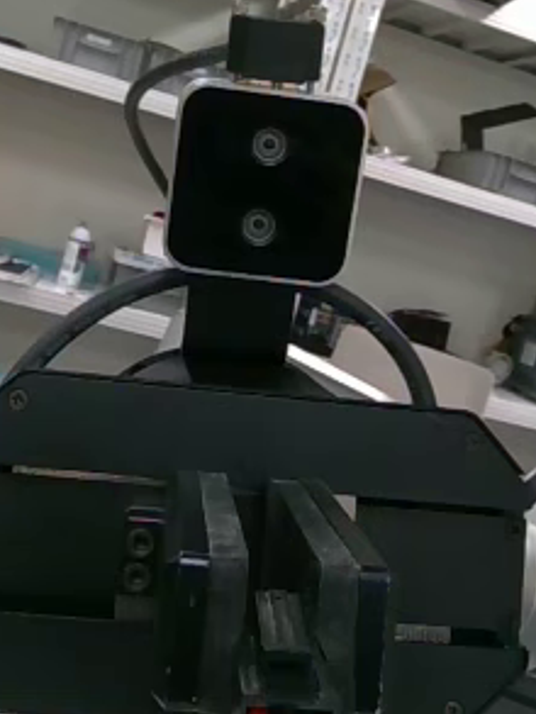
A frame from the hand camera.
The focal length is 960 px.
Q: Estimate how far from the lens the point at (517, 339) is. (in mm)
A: 3305 millimeters.
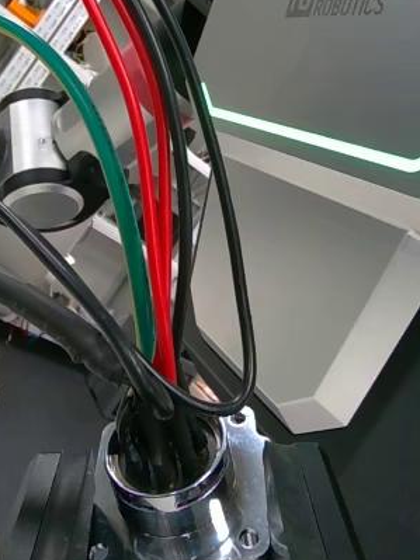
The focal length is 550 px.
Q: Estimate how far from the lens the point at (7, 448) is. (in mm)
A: 2163 millimeters.
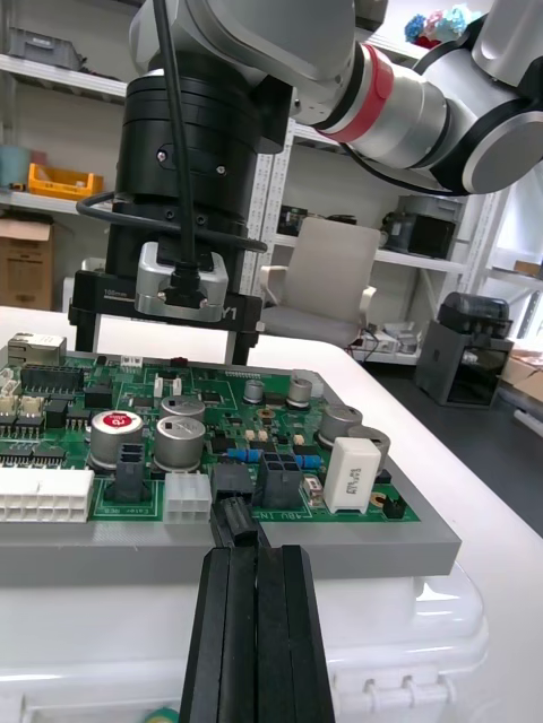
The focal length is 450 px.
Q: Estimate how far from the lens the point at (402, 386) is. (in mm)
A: 2987 millimeters.
